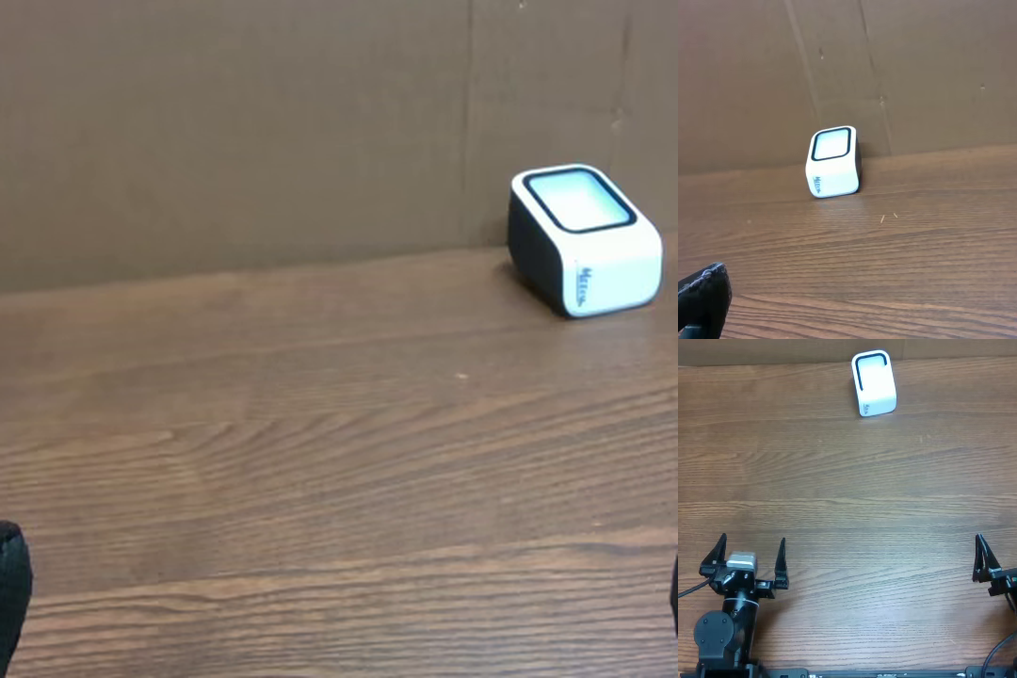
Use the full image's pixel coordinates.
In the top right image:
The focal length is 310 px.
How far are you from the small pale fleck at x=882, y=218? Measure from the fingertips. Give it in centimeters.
36.2
